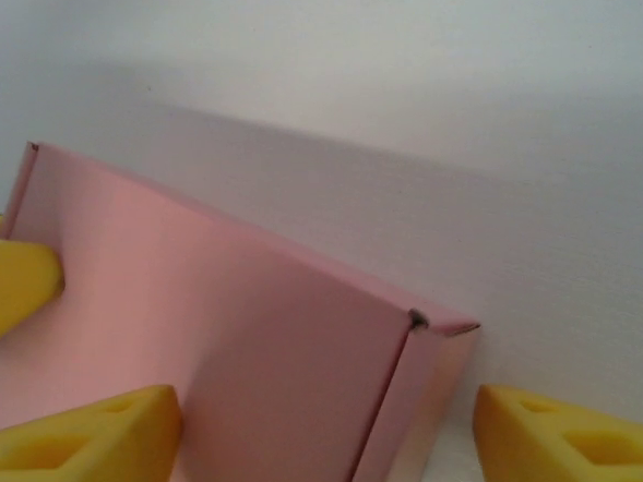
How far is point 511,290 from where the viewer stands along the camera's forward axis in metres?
0.096

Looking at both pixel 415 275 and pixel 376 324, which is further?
pixel 415 275

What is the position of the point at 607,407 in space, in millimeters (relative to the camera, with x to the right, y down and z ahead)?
(58, 33, 84)

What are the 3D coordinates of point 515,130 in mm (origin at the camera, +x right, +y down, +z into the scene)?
(46, -26, 100)

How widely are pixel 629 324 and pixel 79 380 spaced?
13.8 centimetres

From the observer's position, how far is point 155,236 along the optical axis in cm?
11.3

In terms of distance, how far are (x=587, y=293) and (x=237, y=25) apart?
14.3 cm

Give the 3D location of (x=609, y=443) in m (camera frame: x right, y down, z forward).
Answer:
(0.049, 0.034, 0.071)

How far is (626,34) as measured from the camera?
91 millimetres

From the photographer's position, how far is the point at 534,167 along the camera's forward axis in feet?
0.318

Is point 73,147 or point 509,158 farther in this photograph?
point 73,147

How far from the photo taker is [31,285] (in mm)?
122

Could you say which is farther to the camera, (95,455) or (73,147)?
(73,147)

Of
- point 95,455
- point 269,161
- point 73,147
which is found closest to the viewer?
point 95,455

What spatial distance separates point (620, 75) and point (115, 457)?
4.78 inches

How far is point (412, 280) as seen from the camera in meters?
0.109

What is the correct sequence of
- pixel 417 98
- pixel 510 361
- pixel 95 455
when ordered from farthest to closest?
pixel 417 98, pixel 510 361, pixel 95 455

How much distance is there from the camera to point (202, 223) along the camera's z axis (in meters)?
0.105

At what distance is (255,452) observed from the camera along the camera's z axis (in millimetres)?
88

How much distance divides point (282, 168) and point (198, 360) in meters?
0.065

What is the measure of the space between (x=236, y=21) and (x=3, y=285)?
0.116m

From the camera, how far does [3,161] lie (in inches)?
9.56
